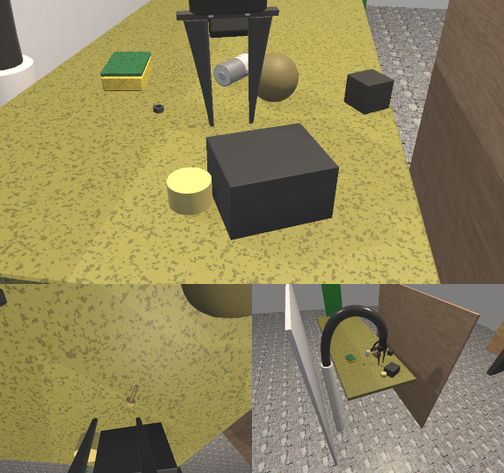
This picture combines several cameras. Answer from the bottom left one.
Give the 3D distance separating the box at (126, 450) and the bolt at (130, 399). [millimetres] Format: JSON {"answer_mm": 69}
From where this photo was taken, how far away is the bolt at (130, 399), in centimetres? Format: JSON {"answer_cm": 12}
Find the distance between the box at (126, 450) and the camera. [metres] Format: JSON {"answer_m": 0.14}
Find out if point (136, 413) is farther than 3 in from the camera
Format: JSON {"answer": true}
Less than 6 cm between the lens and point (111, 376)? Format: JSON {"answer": false}
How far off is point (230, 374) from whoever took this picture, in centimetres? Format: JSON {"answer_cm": 12}
